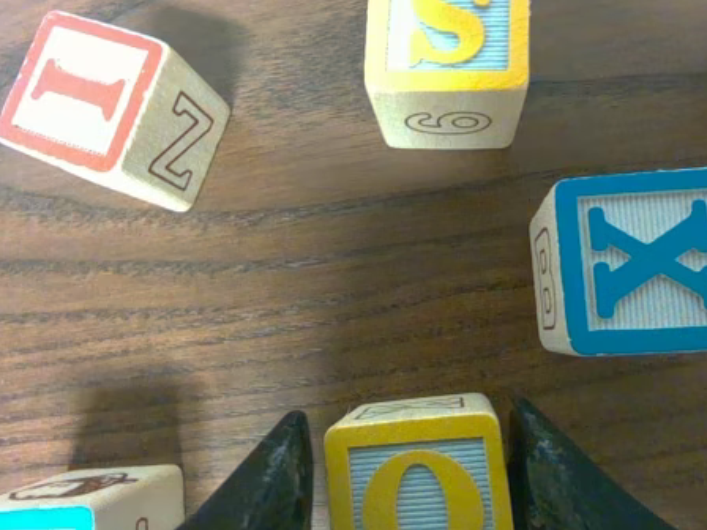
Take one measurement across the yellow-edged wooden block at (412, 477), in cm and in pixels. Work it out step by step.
Real size ~ 2.9 cm
Endpoints: (328, 485), (504, 470)
Size in the image = sqrt((504 - 328)**2 + (485 - 470)**2) = 177 px
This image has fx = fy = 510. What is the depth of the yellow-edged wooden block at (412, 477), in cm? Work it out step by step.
Distance from the camera = focal length * real size / size in the image = 510 * 2.9 / 177 = 8.4 cm
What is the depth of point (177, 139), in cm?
11.4
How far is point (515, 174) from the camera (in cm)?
12.0
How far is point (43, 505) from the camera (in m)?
0.092
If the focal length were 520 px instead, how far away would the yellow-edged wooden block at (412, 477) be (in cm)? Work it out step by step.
Distance from the camera = focal length * real size / size in the image = 520 * 2.9 / 177 = 8.5 cm
